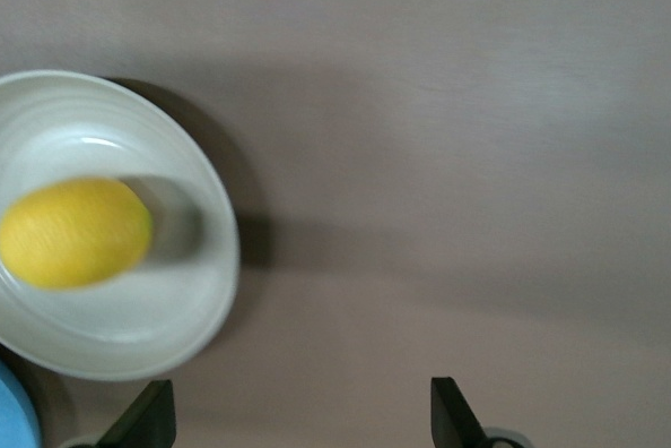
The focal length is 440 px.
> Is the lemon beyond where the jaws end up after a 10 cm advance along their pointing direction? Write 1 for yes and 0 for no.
0
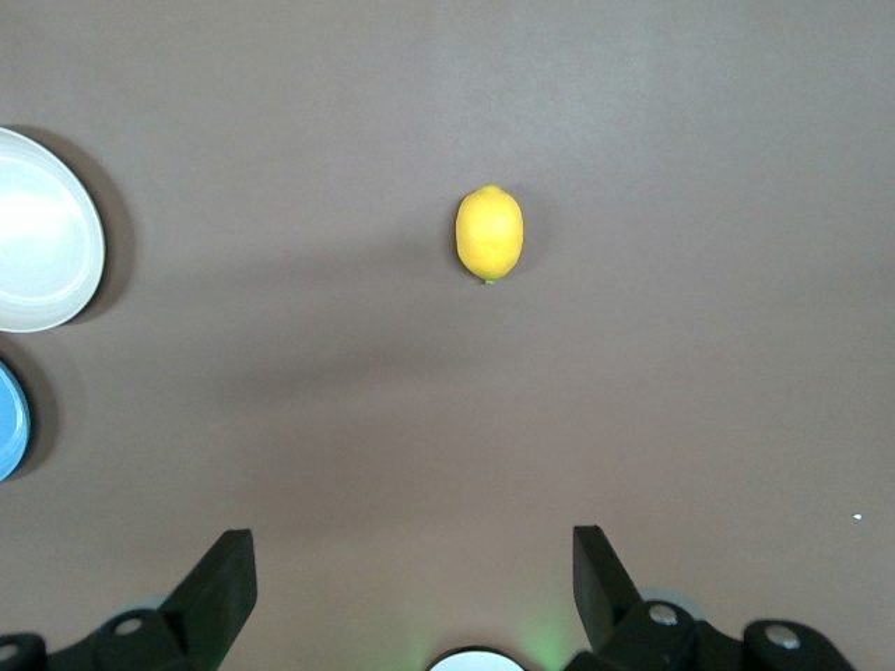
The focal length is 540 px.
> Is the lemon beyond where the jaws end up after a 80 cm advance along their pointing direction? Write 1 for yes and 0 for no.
0
